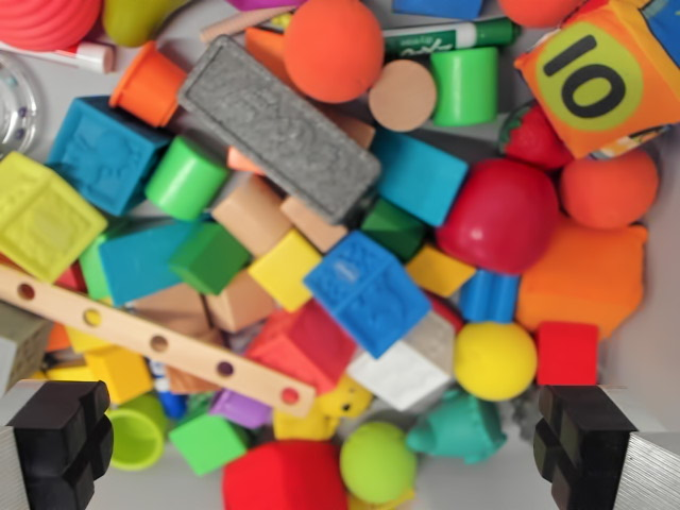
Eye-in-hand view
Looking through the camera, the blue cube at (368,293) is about 34 centimetres away.
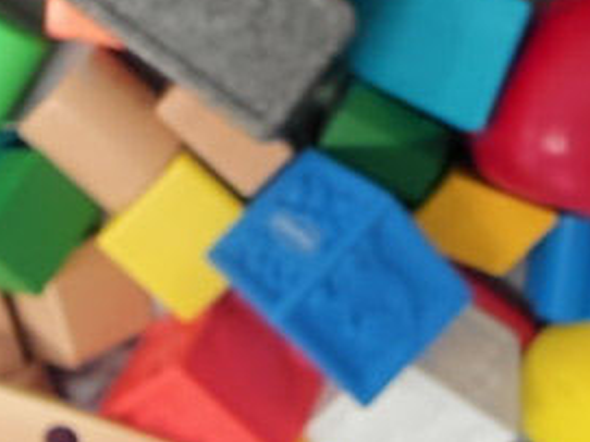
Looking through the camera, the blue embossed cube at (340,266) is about 35 centimetres away.
